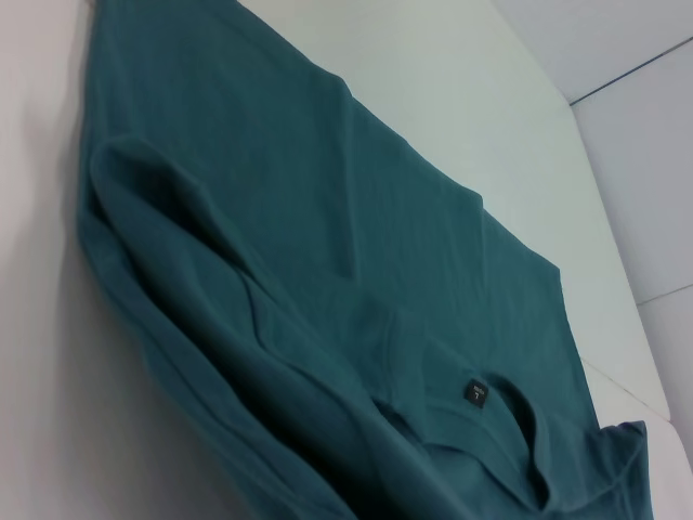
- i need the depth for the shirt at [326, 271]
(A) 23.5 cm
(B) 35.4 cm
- B
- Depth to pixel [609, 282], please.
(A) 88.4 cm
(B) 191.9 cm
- A
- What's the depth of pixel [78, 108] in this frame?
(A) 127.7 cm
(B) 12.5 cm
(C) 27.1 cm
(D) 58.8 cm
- C
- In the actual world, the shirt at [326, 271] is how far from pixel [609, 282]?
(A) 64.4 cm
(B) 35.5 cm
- A
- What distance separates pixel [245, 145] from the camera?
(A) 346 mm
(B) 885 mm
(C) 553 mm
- A
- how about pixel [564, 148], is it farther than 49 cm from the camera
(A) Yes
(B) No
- A
